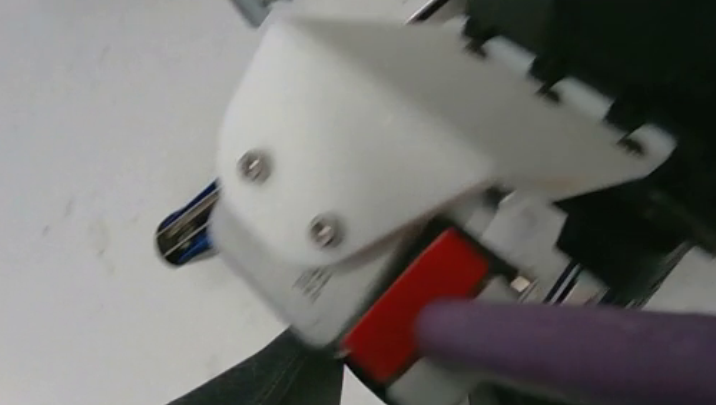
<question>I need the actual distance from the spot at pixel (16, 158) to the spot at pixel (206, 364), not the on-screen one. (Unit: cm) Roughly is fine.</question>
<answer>I'd say 21 cm.</answer>
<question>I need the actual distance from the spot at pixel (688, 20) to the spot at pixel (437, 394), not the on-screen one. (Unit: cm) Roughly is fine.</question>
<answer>I'd say 8 cm.</answer>
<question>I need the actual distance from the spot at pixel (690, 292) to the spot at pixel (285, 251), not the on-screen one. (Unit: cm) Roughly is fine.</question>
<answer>I'd say 20 cm.</answer>
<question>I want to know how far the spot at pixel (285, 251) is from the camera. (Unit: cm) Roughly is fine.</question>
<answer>That's 10 cm.</answer>
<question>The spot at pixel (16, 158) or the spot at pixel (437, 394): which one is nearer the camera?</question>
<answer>Going with the spot at pixel (437, 394).</answer>
